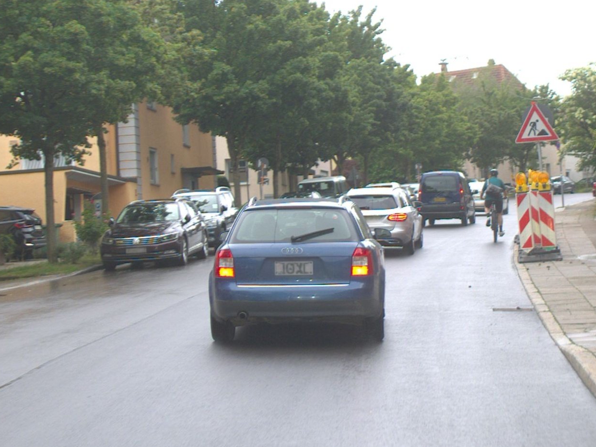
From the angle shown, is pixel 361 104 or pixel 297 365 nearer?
pixel 297 365

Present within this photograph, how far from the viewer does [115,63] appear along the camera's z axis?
38325 millimetres

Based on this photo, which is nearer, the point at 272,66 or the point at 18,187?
the point at 18,187

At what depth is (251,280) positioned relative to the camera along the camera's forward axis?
49.9ft

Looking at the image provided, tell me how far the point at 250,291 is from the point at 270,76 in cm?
4281

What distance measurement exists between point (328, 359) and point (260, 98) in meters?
41.6

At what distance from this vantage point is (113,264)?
3543cm

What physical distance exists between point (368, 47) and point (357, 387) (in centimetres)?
6745

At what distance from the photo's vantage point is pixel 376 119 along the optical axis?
235 feet

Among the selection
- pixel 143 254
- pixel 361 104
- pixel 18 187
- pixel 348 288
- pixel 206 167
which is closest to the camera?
pixel 348 288

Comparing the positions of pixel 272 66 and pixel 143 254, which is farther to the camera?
pixel 272 66

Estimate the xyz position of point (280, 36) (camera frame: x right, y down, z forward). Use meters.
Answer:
(-0.59, -6.44, 56.94)

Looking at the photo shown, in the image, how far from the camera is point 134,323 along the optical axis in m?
18.0

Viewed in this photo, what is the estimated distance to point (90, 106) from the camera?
35.3 metres

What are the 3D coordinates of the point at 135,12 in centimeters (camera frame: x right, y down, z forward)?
(-358, -462, 3615)

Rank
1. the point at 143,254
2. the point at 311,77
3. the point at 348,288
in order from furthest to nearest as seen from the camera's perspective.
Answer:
the point at 311,77 > the point at 143,254 > the point at 348,288

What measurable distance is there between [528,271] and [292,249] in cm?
1163

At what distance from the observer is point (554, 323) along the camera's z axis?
1778cm

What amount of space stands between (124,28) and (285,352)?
21.9 m

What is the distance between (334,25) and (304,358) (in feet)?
165

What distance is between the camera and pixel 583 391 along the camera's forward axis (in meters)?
11.8

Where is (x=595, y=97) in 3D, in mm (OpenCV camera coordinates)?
(11565, -4882, 64284)

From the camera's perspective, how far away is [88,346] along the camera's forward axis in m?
16.0
